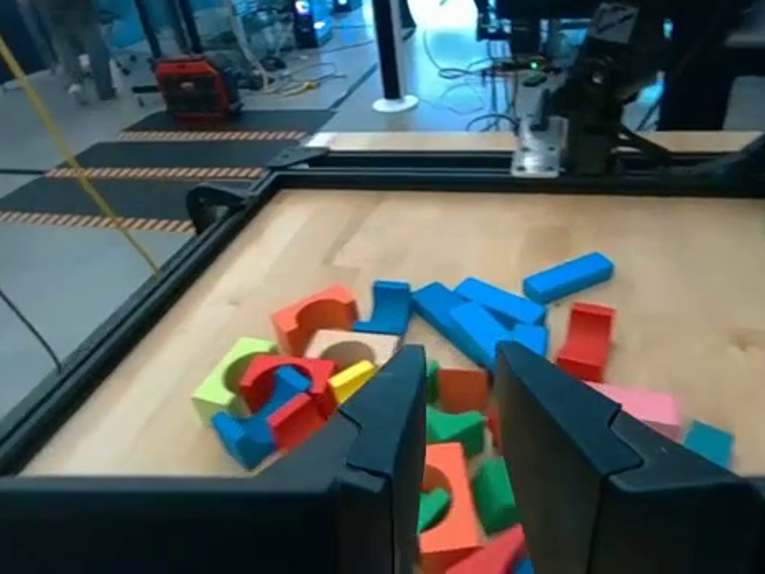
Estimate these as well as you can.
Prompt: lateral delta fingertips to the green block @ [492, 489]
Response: right by 33 mm

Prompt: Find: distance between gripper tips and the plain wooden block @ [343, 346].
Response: 272 mm

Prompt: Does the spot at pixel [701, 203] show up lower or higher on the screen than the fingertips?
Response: higher

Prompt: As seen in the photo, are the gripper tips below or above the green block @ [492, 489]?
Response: above

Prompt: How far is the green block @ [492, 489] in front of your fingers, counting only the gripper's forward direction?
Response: 130 mm

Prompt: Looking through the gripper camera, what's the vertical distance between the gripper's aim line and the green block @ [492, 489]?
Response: down by 142 mm

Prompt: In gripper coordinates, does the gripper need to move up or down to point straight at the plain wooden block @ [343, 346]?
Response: down

